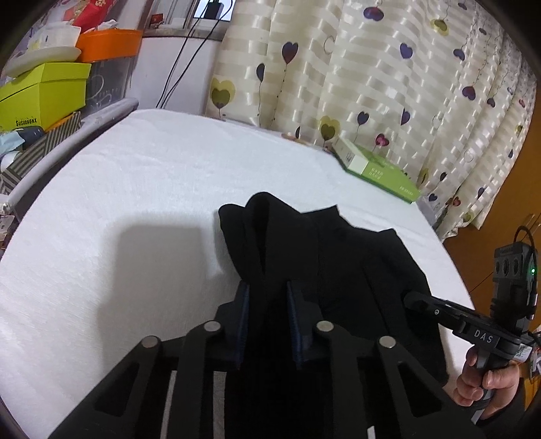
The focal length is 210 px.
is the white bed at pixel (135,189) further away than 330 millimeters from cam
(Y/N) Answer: N
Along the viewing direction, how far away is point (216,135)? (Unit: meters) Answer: 0.306 meters, roughly.
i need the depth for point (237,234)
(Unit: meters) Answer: It's 0.166 meters away.
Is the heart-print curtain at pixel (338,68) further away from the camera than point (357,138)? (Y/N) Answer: N
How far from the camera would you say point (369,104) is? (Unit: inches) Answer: 16.4 inches.
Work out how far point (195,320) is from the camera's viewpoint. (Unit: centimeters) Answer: About 11.8 centimeters.
